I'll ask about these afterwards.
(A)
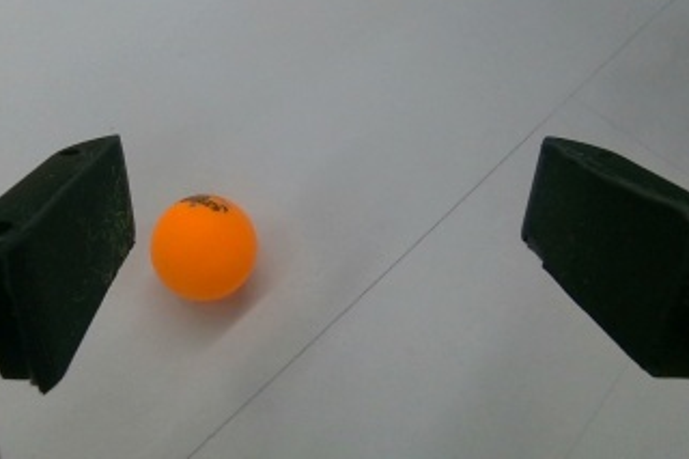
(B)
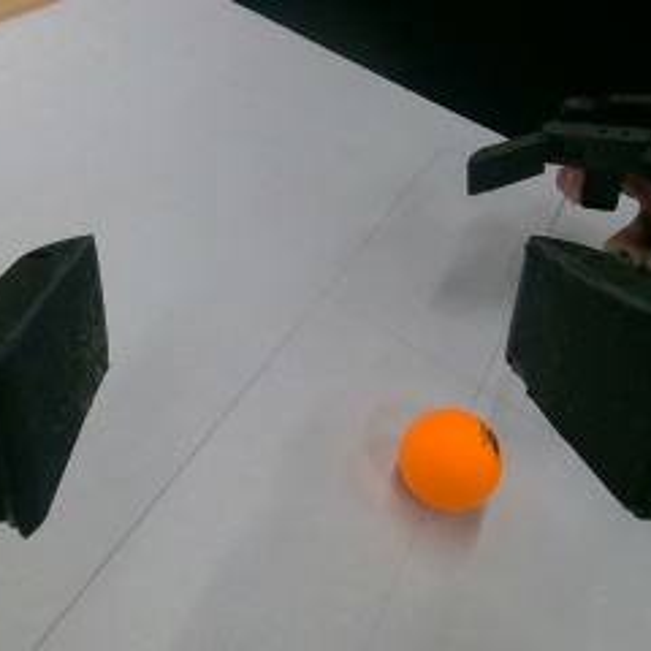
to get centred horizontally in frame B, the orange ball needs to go left.
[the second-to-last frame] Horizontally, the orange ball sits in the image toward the left.
